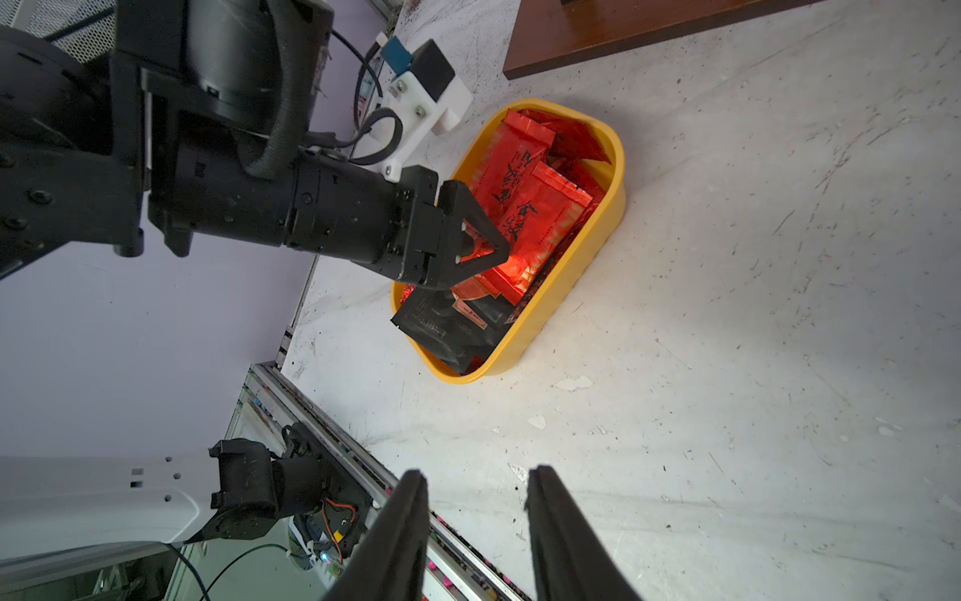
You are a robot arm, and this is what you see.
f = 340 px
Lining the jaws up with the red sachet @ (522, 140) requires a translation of 0.04 m right and 0.07 m up.
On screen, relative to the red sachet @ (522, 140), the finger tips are lower.
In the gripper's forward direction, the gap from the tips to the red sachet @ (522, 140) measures 0.27 m.
